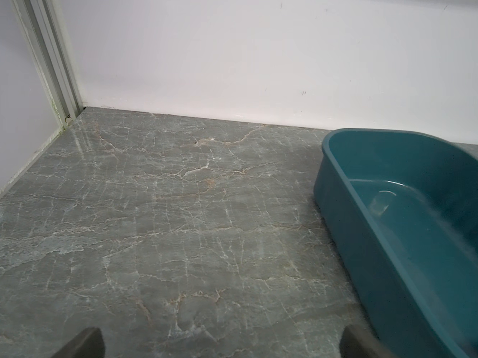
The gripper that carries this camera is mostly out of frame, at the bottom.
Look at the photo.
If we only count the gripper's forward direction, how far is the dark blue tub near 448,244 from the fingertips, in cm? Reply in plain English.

14.1 centimetres.

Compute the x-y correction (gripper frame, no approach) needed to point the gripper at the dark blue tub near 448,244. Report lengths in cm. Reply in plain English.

Move the gripper 24.1 centimetres right and 5.9 centimetres down.

